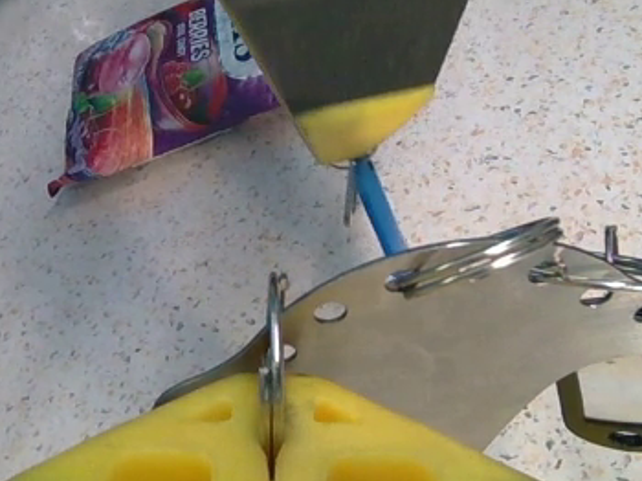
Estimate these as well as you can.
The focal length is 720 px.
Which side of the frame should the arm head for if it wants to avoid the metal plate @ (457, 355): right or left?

left

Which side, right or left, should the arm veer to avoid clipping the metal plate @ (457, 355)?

left

